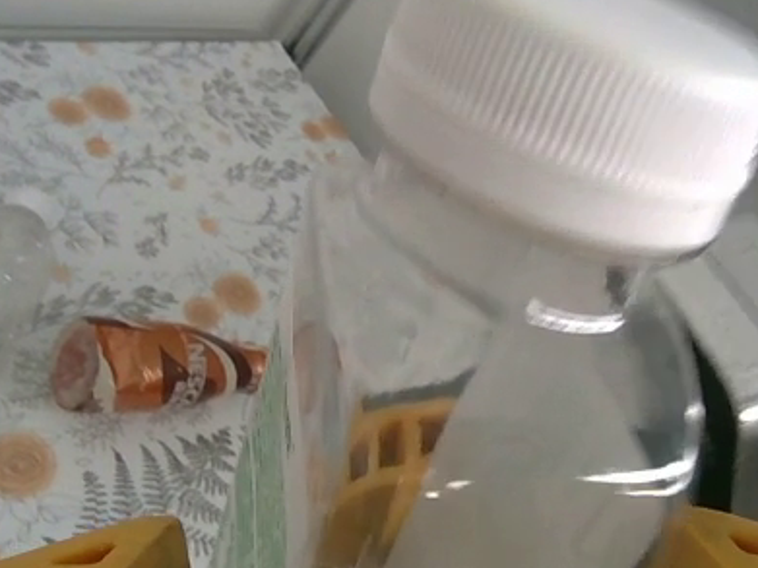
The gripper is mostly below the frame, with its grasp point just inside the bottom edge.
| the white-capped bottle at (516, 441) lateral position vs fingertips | 0.9 centimetres right |
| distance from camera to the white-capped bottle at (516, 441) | 7.7 centimetres |
